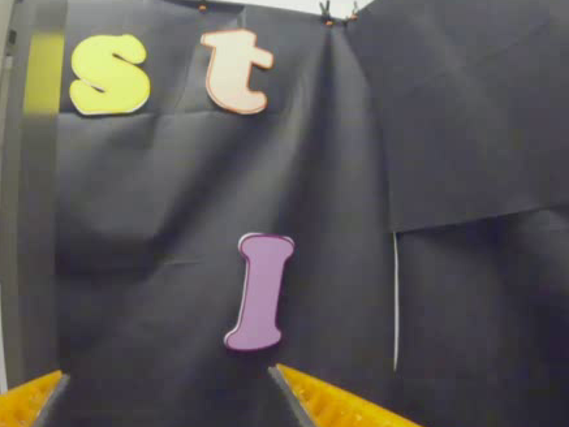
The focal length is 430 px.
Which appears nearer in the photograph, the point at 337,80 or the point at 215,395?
the point at 215,395

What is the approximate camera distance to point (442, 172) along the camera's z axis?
0.857 metres

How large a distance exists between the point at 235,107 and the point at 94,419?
833 millimetres

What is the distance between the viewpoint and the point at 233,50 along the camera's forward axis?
3.107ft

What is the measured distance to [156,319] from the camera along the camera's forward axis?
774mm

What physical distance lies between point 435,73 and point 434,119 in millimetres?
115

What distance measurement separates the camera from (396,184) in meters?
0.961

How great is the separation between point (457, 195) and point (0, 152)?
2.668 ft

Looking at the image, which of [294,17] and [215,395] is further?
[294,17]

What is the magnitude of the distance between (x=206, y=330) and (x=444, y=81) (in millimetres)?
783

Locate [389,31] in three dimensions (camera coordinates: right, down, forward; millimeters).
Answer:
(299, -502, 942)

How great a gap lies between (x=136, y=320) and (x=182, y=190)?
0.313 meters

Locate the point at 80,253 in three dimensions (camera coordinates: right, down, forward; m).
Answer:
(-0.387, 0.089, 0.723)

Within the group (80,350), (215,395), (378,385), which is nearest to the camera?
(80,350)

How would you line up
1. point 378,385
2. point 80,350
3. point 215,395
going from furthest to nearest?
point 378,385, point 215,395, point 80,350

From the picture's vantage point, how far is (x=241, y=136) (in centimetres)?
90.1

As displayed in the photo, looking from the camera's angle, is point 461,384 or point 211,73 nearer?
point 461,384

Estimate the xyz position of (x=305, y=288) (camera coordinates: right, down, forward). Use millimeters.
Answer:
(51, 184, 907)

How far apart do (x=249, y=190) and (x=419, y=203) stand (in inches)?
15.22

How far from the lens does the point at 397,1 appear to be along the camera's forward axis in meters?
0.902

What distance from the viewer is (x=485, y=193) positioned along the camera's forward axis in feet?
2.530

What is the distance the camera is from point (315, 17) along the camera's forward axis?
1064 millimetres

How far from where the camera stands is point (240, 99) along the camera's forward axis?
91.8 centimetres
